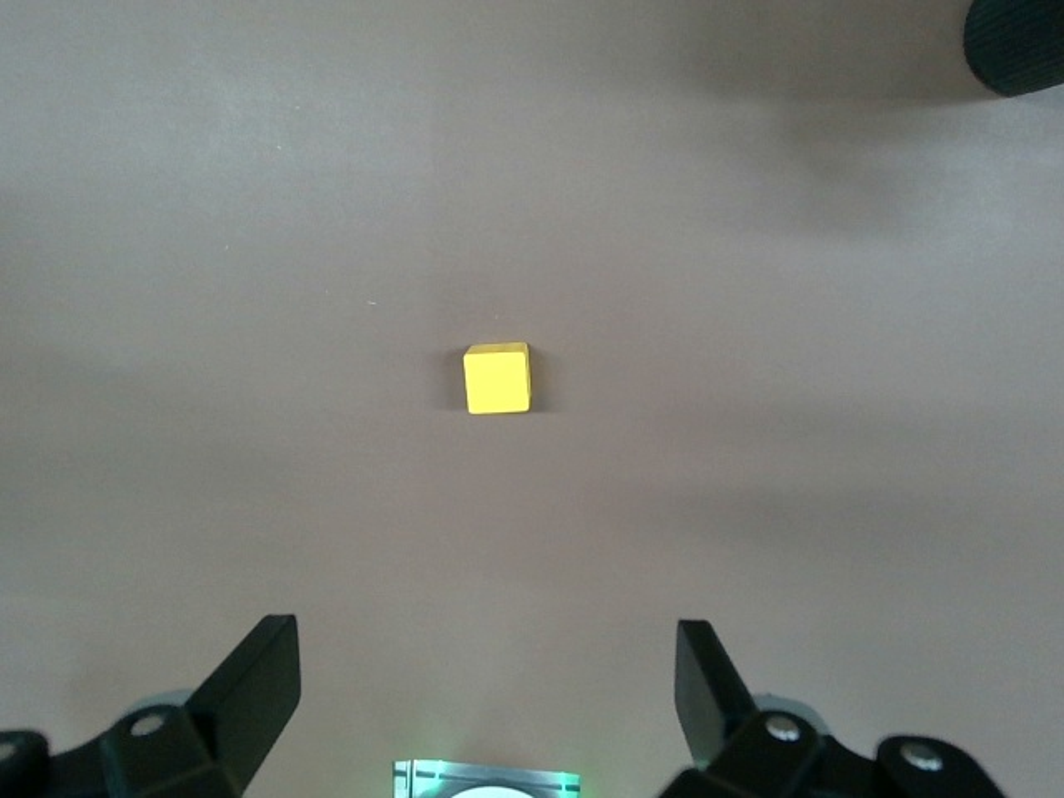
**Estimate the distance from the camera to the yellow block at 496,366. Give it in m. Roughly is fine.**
0.51 meters, roughly.

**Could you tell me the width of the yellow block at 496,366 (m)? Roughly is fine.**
Just about 0.05 meters.

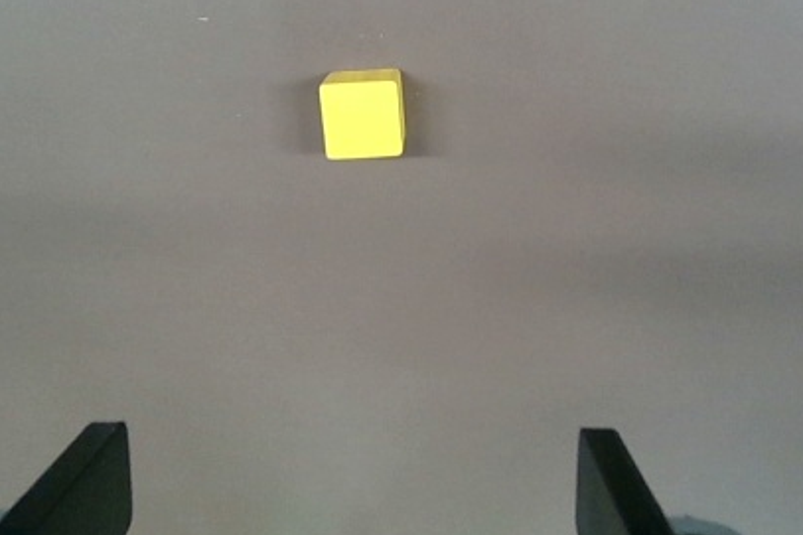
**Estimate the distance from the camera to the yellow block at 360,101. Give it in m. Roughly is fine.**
0.48 meters, roughly.

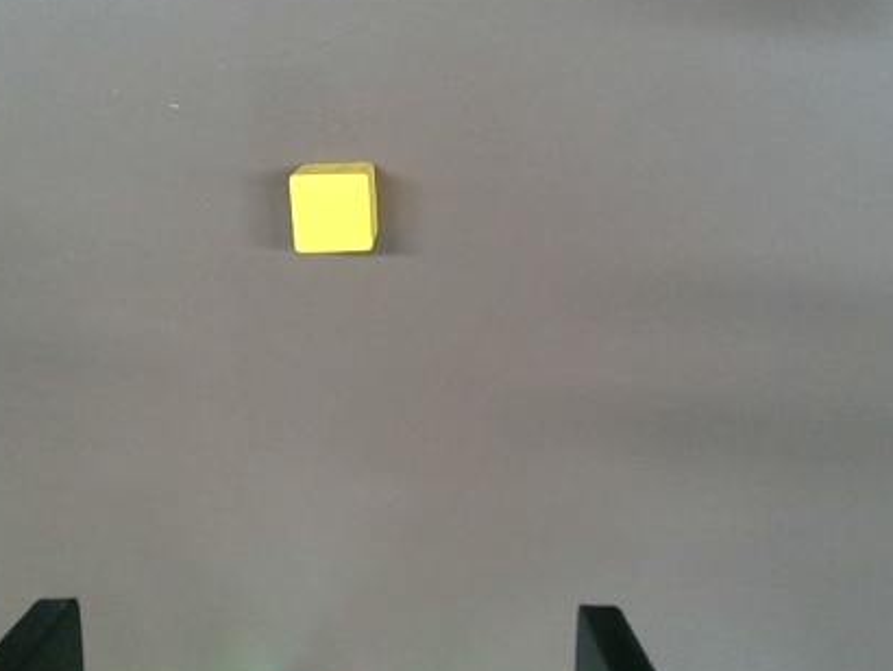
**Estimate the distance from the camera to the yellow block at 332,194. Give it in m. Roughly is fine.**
0.52 meters, roughly.

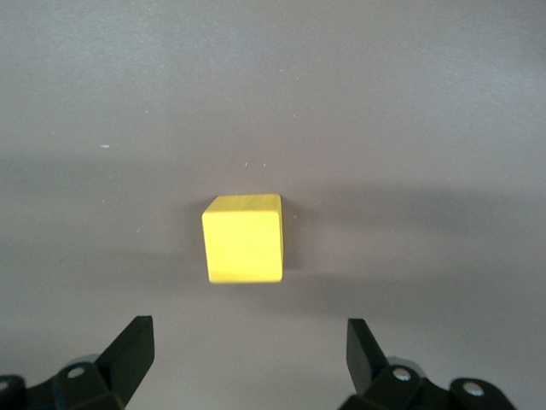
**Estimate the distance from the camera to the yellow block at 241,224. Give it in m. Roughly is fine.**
0.21 meters, roughly.

